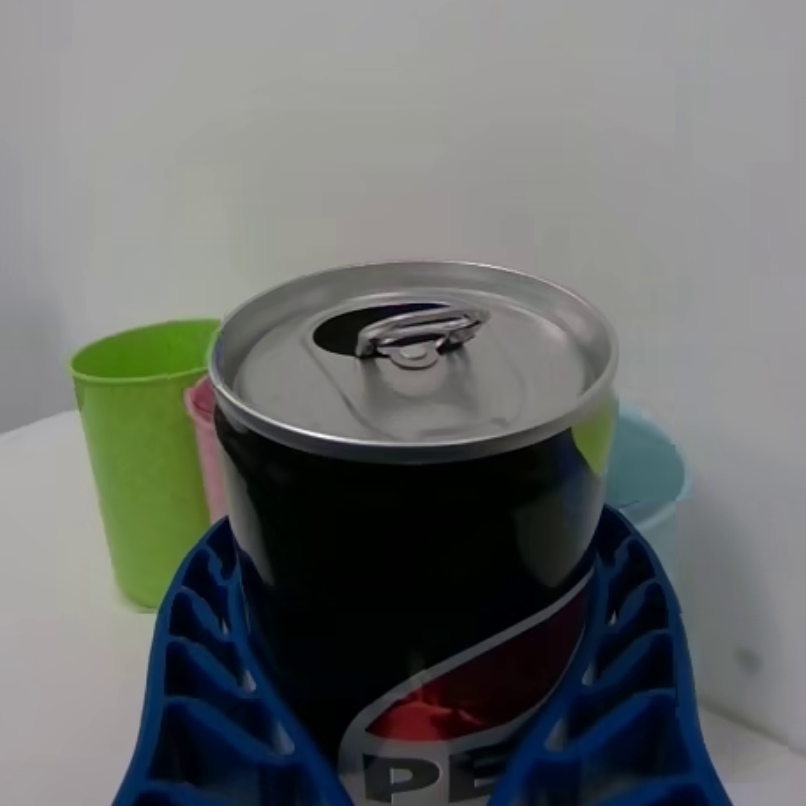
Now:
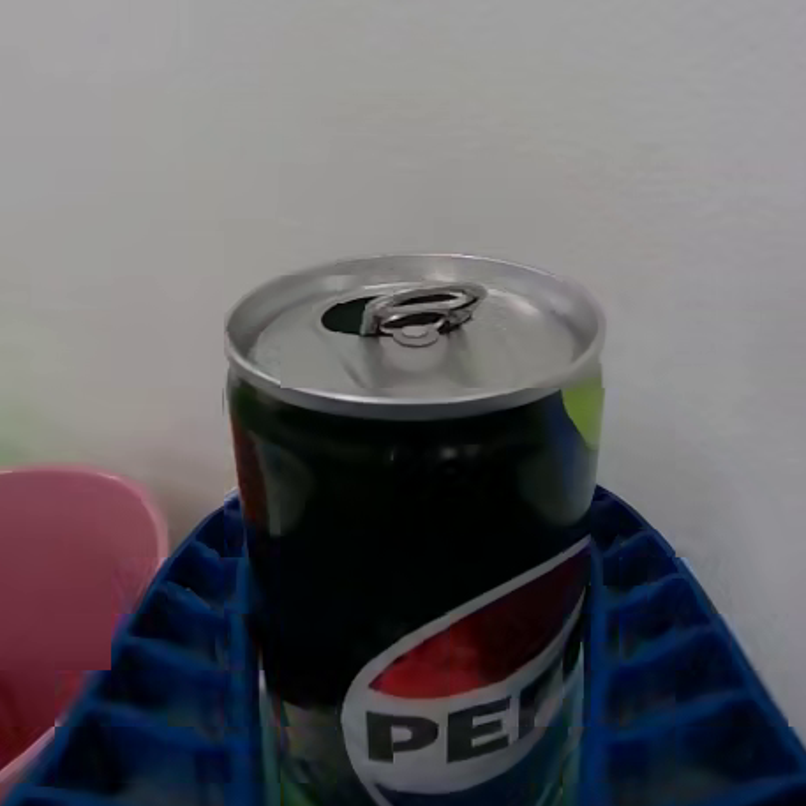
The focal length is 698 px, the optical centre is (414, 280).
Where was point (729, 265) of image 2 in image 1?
[679, 228]
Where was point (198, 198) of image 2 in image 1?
[442, 204]
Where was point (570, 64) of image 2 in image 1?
[614, 144]
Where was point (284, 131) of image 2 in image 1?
[489, 172]
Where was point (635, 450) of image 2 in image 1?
[643, 320]
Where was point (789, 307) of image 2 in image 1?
[704, 246]
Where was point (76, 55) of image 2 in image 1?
[389, 136]
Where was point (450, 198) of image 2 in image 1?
[562, 201]
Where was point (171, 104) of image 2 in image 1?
[435, 159]
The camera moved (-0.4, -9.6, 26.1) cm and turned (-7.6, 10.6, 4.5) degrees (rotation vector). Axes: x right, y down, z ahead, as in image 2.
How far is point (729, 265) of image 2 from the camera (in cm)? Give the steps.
Same point in image 1: (679, 228)
Lens distortion: small
With the camera's turn undone = (679, 228) rotated by (7.6, -10.6, -4.5) degrees = (535, 123)
Parallax in x = 535 − 729 = -194 px
Pixels from centre = 535 − 414 = 121 px
Depth = (focal length × move right − pixels from centre × move ahead) ÷ parallax = (698 × (-0.4) − 121 × 26.1) ÷ (-194) = (-279.2 − 3158.1) ÷ (-194) = -3437.3 ÷ (-194) = 17.7 cm
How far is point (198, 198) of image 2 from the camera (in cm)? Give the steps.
Same point in image 1: (442, 204)
Lens distortion: small
With the camera's turn undone = (442, 204) rotated by (7.6, -10.6, -4.5) degrees = (301, 110)
Parallax in x = 301 − 198 = 103 px
Pixels from centre = 301 − 414 = -113 px
Depth = (focal length × move right − pixels from centre × move ahead) ÷ parallax = (698 × (-0.4) − (-113) × 26.1) ÷ 103 = (-279.2 − (-2949.3)) ÷ 103 = 2670.1 ÷ 103 = 25.9 cm
